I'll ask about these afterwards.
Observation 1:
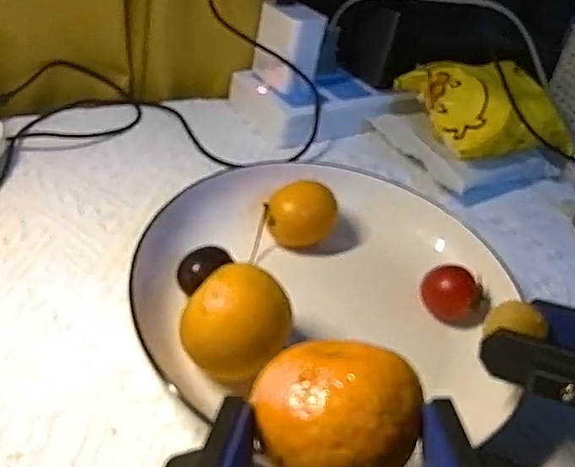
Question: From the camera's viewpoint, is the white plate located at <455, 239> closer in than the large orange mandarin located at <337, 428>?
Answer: no

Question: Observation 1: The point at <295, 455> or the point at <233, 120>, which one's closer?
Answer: the point at <295, 455>

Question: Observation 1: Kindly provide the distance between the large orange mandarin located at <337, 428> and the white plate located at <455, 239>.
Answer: roughly 18.0cm

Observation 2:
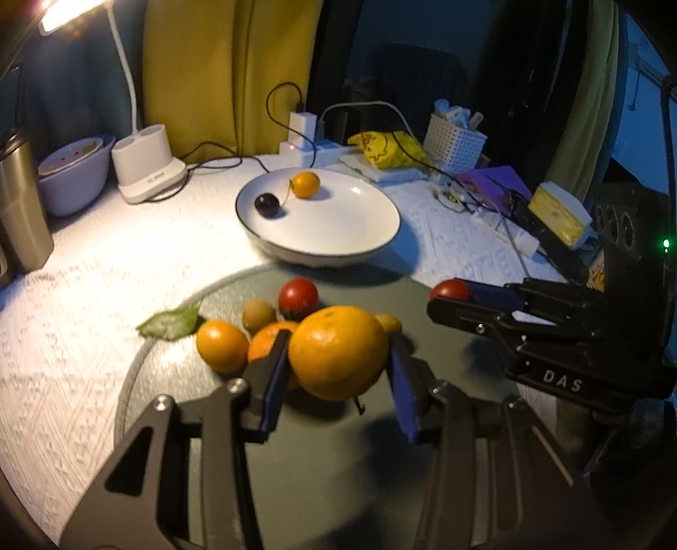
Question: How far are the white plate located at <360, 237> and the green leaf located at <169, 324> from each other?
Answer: roughly 20.2cm

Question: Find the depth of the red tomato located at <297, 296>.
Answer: roughly 17.7cm

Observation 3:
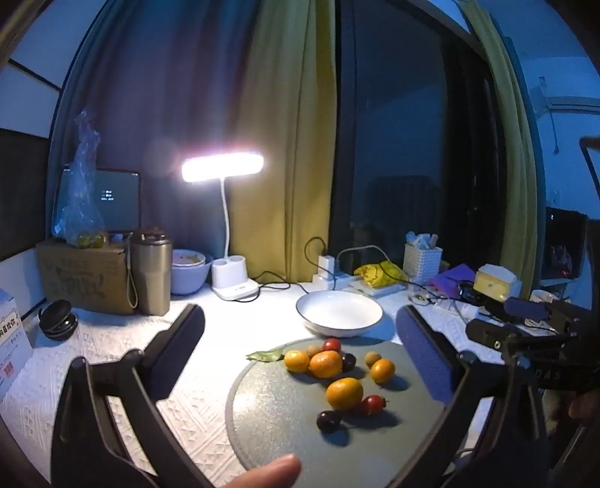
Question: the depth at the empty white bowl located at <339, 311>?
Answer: roughly 47.0cm

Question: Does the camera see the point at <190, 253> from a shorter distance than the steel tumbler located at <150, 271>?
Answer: no

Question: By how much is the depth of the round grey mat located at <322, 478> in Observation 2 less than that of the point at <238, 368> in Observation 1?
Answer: 5.9cm

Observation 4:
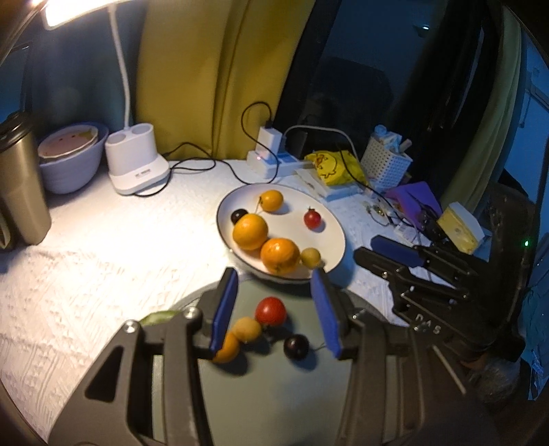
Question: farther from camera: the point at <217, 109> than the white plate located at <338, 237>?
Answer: yes

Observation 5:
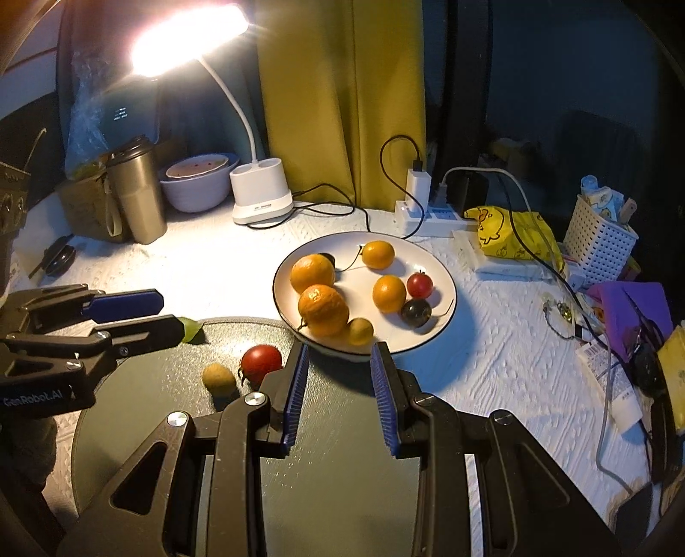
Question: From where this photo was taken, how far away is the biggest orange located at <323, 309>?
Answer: roughly 20.0cm

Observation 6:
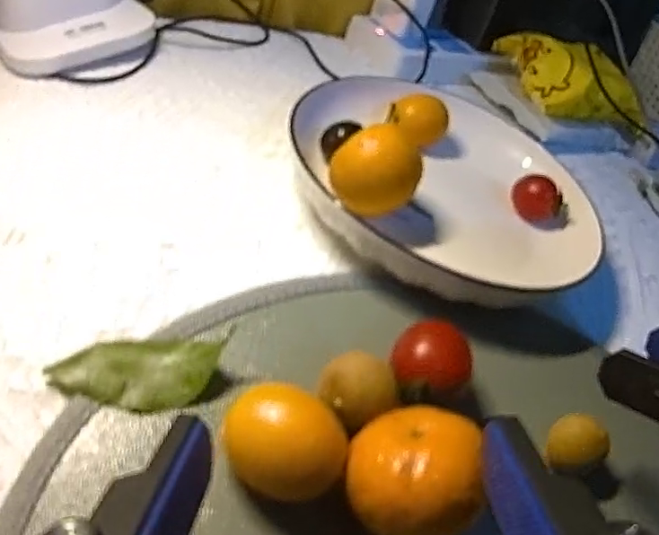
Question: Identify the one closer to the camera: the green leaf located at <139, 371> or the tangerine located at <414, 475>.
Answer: the tangerine

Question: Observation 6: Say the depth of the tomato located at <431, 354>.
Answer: roughly 18.2cm

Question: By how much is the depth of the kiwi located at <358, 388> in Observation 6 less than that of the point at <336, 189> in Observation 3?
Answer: 50.9cm

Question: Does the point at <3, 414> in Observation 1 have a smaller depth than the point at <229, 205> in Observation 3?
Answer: yes

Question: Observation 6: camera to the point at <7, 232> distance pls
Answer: roughly 19.5cm

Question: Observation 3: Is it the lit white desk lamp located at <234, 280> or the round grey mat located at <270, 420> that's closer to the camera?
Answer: the round grey mat

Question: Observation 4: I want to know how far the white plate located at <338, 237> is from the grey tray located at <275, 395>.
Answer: roughly 21.9cm

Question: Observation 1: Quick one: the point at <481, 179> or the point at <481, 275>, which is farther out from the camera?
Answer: the point at <481, 179>

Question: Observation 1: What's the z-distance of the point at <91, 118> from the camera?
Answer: roughly 33.0cm

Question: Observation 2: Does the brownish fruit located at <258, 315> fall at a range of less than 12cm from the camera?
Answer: no

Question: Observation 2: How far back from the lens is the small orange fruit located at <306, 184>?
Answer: roughly 29.4cm

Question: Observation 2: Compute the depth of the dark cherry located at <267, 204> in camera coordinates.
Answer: roughly 25.9cm

